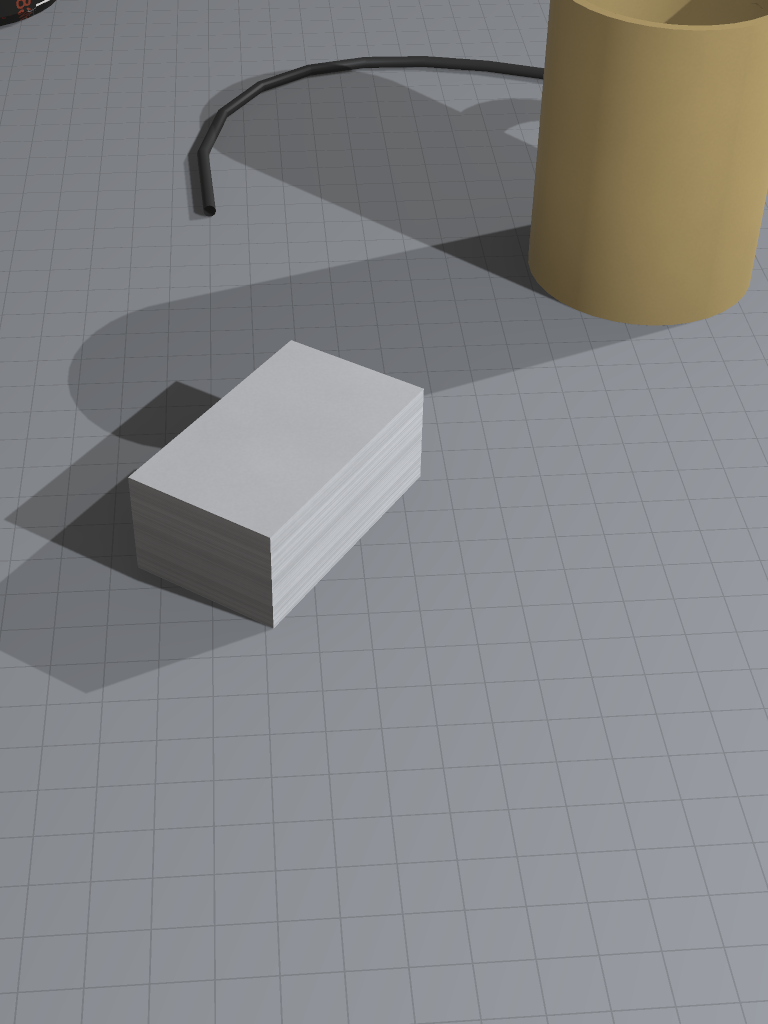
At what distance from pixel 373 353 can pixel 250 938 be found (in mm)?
197

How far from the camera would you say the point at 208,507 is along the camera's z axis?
361 mm

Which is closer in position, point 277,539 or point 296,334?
point 277,539

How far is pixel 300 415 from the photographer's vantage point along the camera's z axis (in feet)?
1.27

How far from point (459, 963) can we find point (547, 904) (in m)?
0.02

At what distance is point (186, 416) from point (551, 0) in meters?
0.15

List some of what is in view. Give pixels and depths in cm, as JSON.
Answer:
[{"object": "block", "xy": [277, 481], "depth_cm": 36.8}]

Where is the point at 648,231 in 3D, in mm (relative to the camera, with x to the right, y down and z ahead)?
(74, -78, 451)

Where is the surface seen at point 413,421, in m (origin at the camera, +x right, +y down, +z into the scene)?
(0.007, -0.022, 0.398)

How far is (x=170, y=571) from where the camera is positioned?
14.96 inches

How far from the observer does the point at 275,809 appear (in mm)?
330

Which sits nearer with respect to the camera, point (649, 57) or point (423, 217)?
point (649, 57)

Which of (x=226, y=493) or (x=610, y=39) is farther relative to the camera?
(x=610, y=39)

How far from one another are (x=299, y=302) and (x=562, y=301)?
78 millimetres

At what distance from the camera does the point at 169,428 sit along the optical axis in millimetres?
428

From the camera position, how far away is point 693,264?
0.46m

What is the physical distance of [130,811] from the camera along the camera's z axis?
0.33 metres

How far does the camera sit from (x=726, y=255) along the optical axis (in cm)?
46.2
